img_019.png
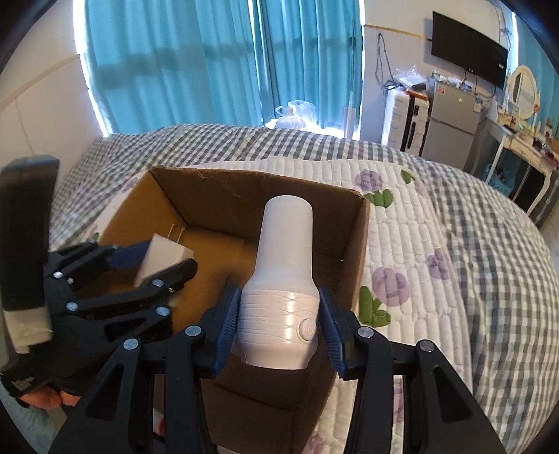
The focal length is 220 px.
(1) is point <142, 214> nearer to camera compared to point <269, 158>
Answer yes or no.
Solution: Yes
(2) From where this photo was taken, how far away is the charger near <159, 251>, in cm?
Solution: 16.0cm
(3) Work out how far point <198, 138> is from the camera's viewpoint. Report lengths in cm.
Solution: 42.7cm
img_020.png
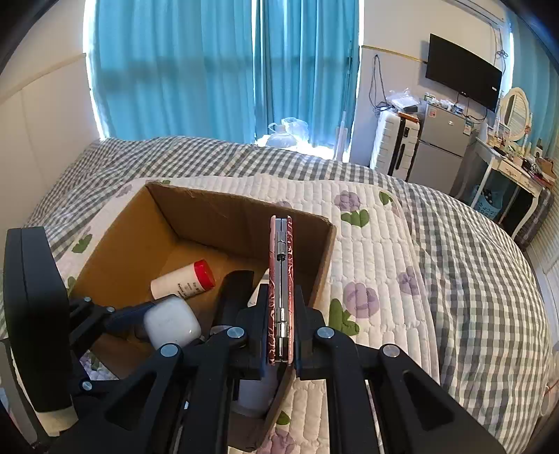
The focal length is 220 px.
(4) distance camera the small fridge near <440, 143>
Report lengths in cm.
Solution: 111.1cm
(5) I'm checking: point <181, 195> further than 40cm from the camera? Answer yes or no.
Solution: No
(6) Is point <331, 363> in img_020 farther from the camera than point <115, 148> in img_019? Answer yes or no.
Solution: No
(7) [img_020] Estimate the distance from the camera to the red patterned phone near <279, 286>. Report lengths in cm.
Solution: 9.5cm
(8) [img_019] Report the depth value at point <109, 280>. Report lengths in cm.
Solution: 16.4cm
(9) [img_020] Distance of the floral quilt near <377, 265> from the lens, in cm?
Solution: 25.4cm
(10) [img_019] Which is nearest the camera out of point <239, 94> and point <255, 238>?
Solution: Point <255, 238>
